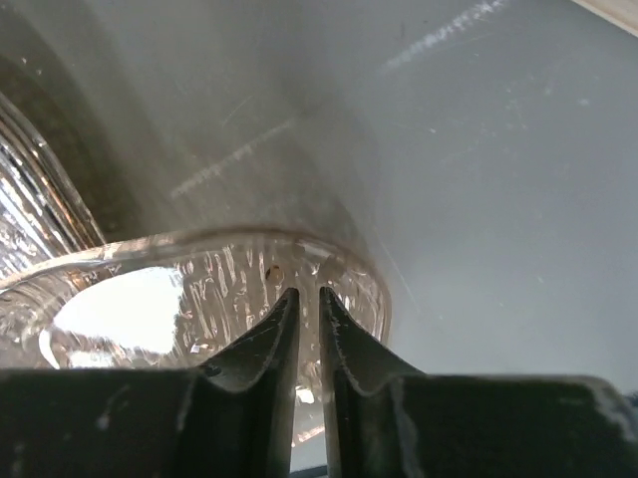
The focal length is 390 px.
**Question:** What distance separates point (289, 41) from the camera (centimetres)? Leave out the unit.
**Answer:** 12

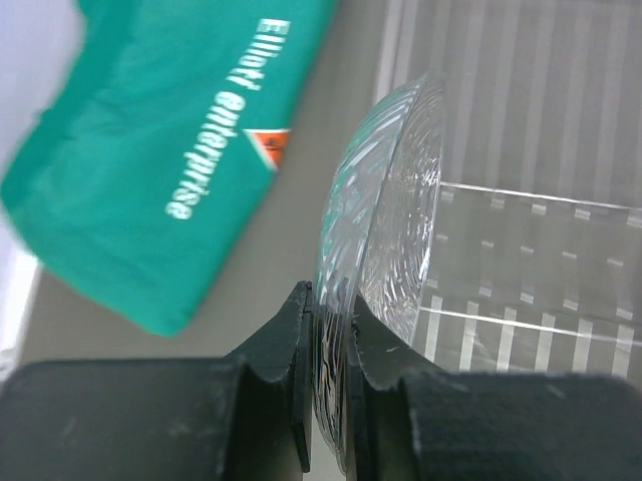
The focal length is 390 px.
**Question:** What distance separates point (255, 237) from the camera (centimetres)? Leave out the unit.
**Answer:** 38

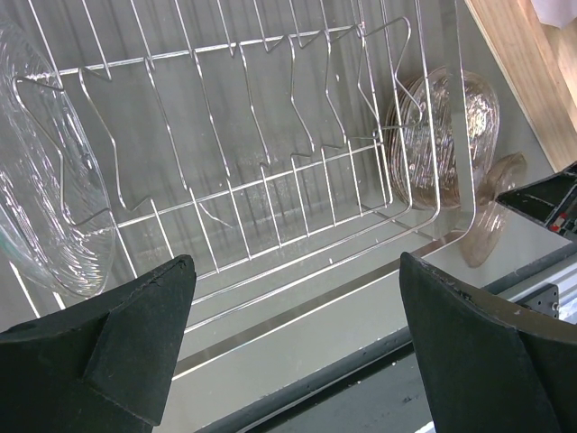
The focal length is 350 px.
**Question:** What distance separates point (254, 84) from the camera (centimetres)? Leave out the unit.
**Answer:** 31

